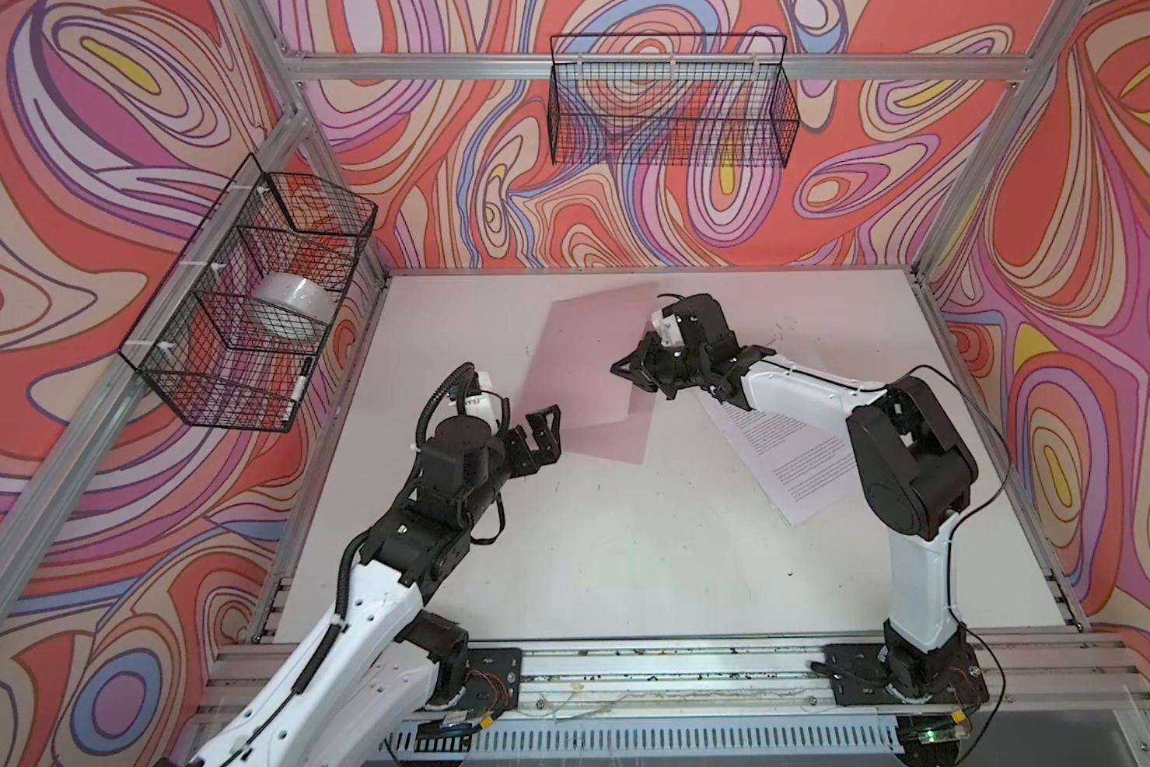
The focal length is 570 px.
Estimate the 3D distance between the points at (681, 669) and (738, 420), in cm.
39.6
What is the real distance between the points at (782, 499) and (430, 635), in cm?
54.2
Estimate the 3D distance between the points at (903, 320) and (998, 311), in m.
0.17
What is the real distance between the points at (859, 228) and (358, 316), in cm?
107.9
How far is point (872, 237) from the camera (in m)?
1.23
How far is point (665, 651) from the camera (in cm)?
77.9
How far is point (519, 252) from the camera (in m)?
1.25
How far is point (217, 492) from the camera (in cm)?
77.9
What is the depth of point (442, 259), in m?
1.25
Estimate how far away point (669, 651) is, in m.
0.78
